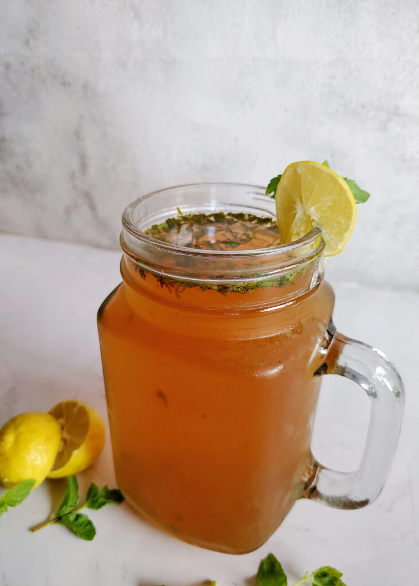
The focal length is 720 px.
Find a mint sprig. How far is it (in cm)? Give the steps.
Position in the image: (349, 183)
Edges: (267, 184), (368, 193)
Apparent size = sqrt((368 - 267)^2 + (193 - 184)^2) = 101 px
True size: about 3.7 cm
Distance = focal length * true size / apparent size = 720 * 3.7 / 101 = 26.4 cm
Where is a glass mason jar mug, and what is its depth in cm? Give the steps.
Position in the image: (230, 377)
Edges: (177, 187), (271, 533)
Apparent size = sqrt((271 - 177)^2 + (533 - 187)^2) = 359 px
True size: about 13.1 cm
Distance = focal length * true size / apparent size = 720 * 13.1 / 359 = 26.3 cm
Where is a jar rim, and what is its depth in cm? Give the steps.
Position in the image: (214, 253)
Edges: (122, 217), (323, 243)
Apparent size = sqrt((323 - 122)^2 + (243 - 217)^2) = 203 px
True size: about 6.9 cm
Distance = focal length * true size / apparent size = 720 * 6.9 / 203 = 24.5 cm
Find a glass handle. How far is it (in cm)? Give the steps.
Position in the image: (378, 430)
Edges: (355, 507), (369, 347)
Apparent size = sqrt((369 - 355)^2 + (507 - 347)^2) = 161 px
True size: about 6.0 cm
Distance = focal length * true size / apparent size = 720 * 6.0 / 161 = 26.8 cm
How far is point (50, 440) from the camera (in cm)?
30.2
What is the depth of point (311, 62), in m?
0.396
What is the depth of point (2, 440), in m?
0.298
